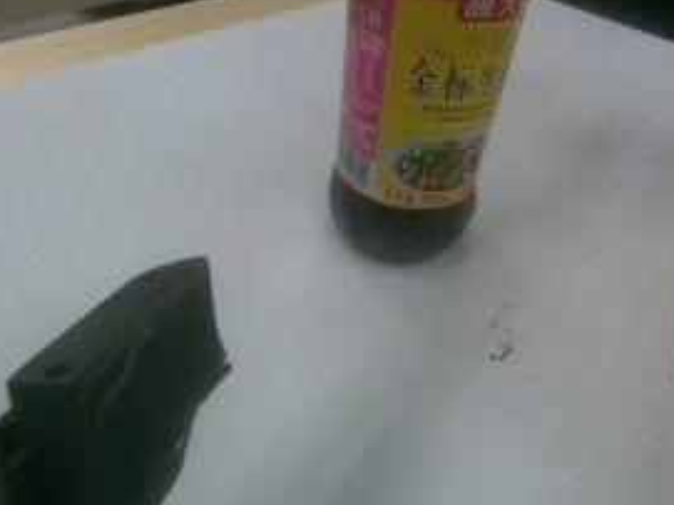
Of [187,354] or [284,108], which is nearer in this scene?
[187,354]

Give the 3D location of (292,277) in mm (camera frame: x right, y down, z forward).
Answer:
(-18, 10, 226)

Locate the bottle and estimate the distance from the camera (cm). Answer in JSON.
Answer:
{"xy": [421, 100], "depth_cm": 17.9}

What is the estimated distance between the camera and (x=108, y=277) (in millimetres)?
220

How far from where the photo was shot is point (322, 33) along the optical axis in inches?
16.06

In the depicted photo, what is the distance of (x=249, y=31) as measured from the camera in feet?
1.308

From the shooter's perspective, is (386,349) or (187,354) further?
(386,349)

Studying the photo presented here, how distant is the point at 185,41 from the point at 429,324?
10.91 inches

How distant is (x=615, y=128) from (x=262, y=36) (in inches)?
10.06

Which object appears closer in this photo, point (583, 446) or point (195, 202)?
point (583, 446)

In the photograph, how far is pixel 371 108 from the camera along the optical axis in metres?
0.189

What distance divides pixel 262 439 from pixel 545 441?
95 mm

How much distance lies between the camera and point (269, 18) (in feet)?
1.376

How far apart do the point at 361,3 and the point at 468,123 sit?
0.054 metres

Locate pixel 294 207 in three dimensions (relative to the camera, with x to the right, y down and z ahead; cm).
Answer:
(-1.9, -2.1, 25.8)

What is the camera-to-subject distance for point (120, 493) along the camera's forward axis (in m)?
0.066

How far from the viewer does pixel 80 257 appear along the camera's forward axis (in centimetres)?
22.7

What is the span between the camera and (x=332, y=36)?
15.92 inches
